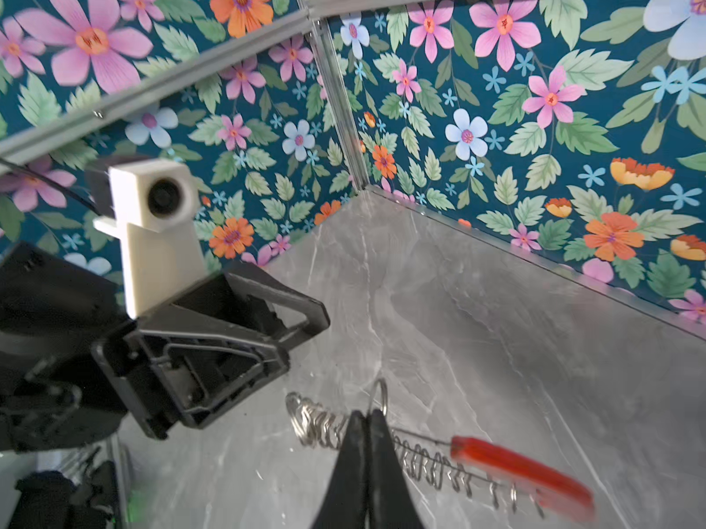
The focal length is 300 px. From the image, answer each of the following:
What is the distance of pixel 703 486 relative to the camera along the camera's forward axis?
0.963 feet

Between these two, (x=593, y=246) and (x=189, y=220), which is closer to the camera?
(x=189, y=220)

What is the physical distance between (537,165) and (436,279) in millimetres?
241

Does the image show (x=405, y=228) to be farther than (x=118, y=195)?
Yes

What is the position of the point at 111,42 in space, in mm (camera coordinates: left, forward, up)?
(379, 476, 329)

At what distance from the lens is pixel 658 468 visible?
31.2cm

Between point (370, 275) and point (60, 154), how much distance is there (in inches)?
21.87

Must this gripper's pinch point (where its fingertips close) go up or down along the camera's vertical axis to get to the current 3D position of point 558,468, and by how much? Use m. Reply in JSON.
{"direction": "down", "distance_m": 0.173}

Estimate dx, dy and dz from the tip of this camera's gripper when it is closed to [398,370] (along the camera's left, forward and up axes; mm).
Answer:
(-70, 374, -109)

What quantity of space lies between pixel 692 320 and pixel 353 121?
72.7 cm

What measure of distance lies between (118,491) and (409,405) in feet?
1.507

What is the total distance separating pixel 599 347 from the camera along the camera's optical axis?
403 mm

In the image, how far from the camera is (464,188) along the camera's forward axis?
59.4 centimetres

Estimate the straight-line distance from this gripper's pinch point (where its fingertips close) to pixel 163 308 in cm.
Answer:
12.9

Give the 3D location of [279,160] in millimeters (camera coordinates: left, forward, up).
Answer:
(175, 724, 239)

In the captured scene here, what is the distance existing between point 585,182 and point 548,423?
316mm

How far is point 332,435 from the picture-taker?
0.266 ft

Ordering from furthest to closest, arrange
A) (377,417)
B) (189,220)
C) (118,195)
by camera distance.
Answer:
(189,220)
(118,195)
(377,417)

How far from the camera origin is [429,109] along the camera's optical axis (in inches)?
21.69

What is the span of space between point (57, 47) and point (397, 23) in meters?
0.519

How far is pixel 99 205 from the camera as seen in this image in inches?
6.65

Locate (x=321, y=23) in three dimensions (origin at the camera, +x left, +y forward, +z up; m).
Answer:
(0.064, 0.618, 0.479)

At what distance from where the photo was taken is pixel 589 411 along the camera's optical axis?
0.362 meters

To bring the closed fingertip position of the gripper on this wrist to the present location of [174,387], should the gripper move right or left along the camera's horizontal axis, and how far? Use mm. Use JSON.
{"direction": "left", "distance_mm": 96}

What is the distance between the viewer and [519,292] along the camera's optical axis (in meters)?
0.492

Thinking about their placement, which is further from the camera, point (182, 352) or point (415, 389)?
point (415, 389)

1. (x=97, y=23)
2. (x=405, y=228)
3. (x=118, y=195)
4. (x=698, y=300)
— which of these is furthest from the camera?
(x=405, y=228)
